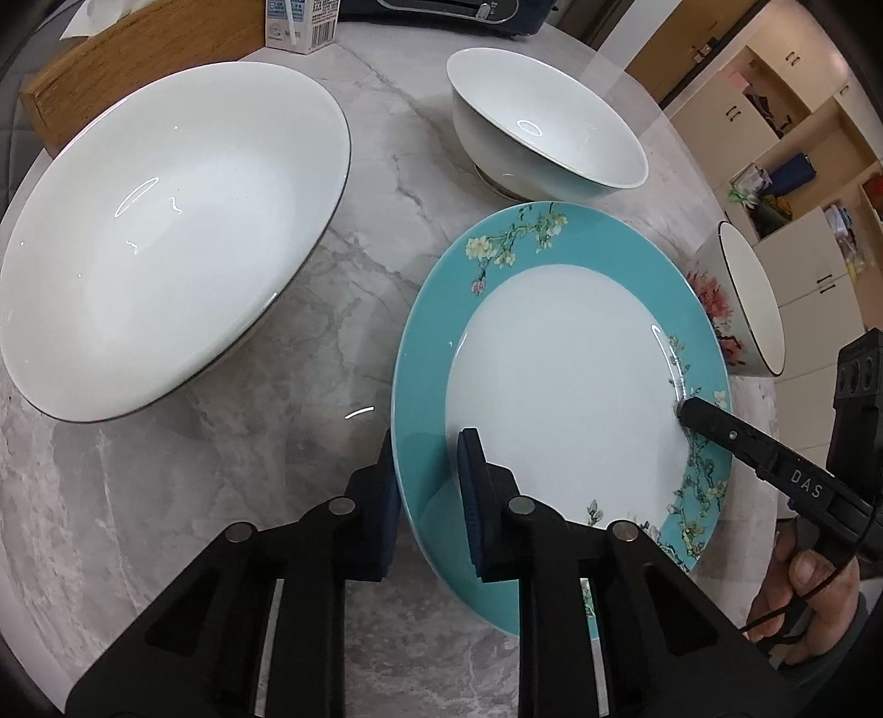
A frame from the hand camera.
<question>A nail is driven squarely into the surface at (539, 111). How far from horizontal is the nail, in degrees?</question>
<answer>38</answer>
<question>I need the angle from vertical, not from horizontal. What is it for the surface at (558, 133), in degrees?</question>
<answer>33</answer>
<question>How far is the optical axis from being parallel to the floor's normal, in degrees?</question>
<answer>22</answer>
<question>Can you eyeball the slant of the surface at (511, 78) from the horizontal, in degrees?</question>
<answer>47</answer>
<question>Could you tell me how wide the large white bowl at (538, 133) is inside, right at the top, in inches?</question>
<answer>4</answer>
